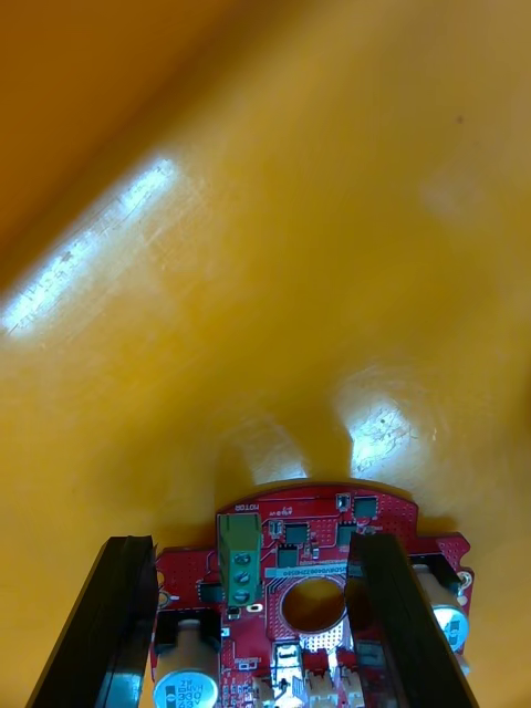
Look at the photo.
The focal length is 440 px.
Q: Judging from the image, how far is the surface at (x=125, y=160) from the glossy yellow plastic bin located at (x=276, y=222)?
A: Roughly 3.1 cm.
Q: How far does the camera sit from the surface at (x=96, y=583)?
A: Roughly 8.6 cm.
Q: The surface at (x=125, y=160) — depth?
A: Roughly 8.2 cm.
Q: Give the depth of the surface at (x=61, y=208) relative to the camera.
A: Roughly 8.4 cm.
